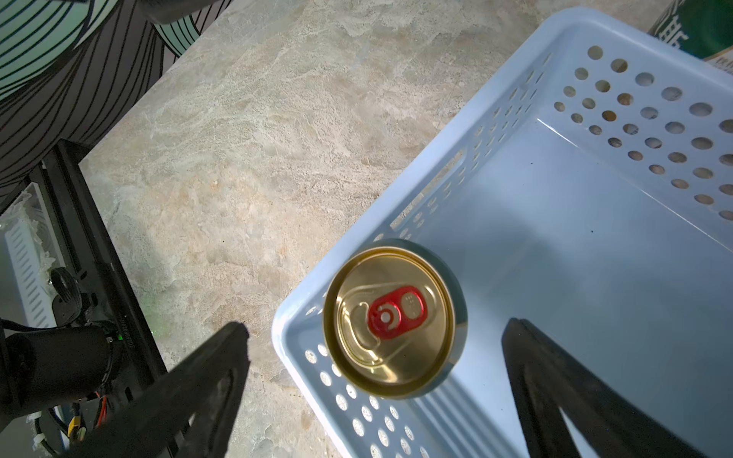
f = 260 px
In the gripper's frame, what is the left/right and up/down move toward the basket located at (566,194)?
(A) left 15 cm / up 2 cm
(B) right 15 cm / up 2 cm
B
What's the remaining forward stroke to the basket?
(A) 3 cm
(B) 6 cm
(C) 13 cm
C
